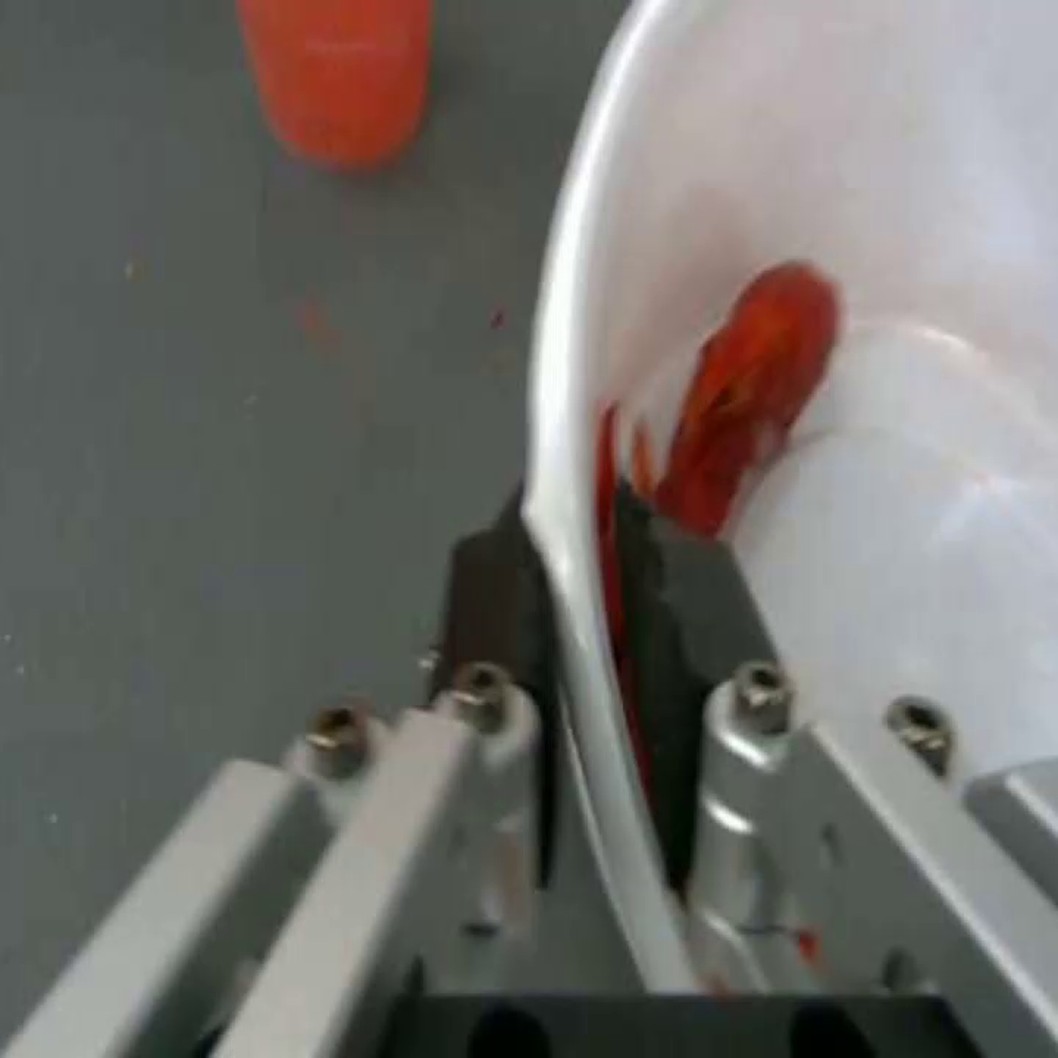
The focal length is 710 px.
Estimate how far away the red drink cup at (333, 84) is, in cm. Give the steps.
True size ≈ 5.1 cm
Edge pixels: (257, 84), (426, 84)
Size in pixels = 426 − 257 = 169 px
Distance from the camera = focal length × true size ÷ size in pixels = 710 × 5.1 ÷ 169 = 21.4 cm
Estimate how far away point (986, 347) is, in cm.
18.7
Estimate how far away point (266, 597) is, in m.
0.176
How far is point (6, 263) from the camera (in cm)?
20.0
